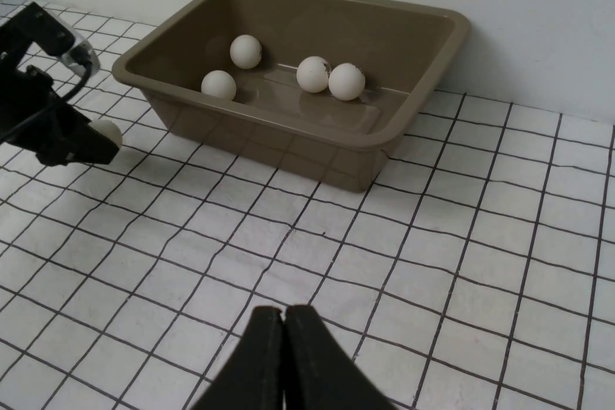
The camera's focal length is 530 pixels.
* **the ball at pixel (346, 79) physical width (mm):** 39
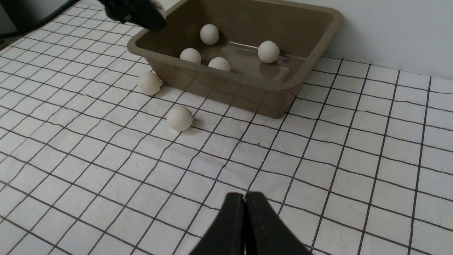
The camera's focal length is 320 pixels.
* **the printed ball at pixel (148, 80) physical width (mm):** 39
